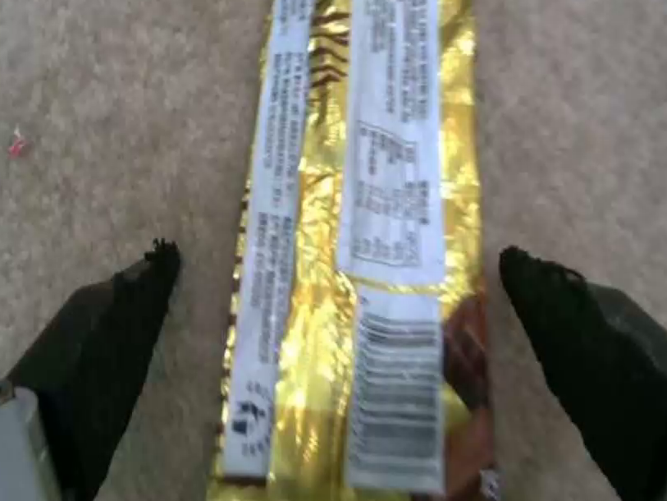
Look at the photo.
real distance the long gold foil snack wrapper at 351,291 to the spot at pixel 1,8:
0.135 metres.
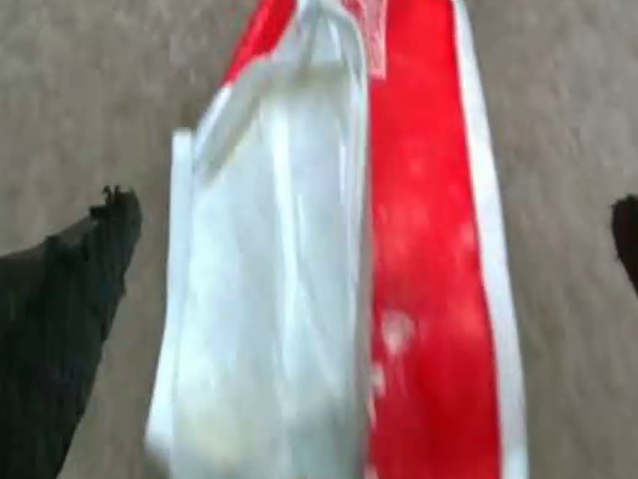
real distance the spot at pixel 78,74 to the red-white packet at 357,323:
0.102 metres.
